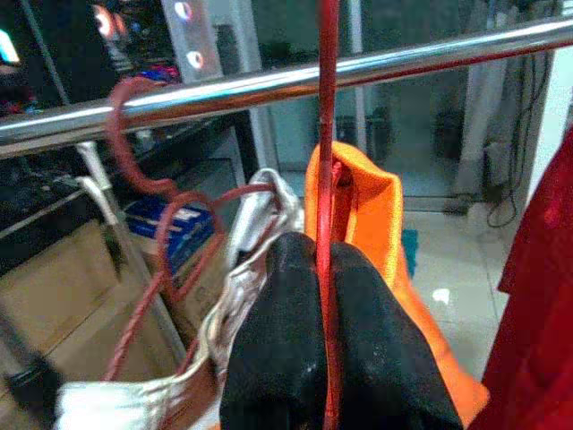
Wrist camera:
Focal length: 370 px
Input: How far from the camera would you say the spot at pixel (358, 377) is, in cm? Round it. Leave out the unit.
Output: 6
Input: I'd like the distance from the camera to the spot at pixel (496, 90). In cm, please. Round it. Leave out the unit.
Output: 117
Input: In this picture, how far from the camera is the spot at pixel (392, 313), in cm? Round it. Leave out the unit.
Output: 7
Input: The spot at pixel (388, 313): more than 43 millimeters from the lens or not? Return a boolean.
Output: True
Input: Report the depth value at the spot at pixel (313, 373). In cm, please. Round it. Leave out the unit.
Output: 6
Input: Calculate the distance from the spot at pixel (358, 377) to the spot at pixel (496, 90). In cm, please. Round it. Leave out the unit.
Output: 136
